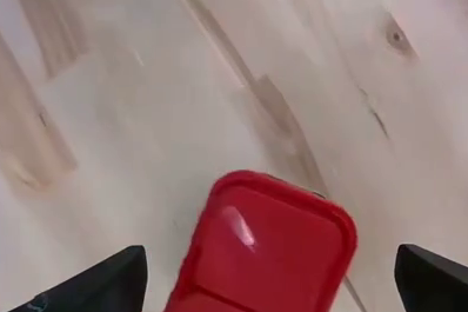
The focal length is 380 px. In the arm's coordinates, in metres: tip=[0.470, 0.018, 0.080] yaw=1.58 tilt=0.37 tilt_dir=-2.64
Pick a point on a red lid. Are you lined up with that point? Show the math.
Red lid: at (273, 243)
Going straight down, the gripper lands at: (283, 261)
Error right in the picture ≈ -0.003 m
Error up in the picture ≈ 0.006 m
Picture right, in the arm's axes = (cos(yaw), sin(yaw)) = (cos(1.58), sin(1.58)) = (-0.009, 1.000)
Picture up, in the arm's axes = (-sin(yaw), cos(yaw)) = (-1.000, -0.009)
Move = error right × picture right + error up × picture up = -0.003 × (-0.009, 1.000) + 0.006 × (-1.000, -0.009) = (-0.006, -0.003) m
New position = tip + move = (0.470, 0.018) + (-0.006, -0.003) = (0.464, 0.015) m
Length of the move = √((-0.006)² + (-0.003)²) = 0.007 m
Lined up (within 0.02 m)? 0.007 < 0.02, so yes
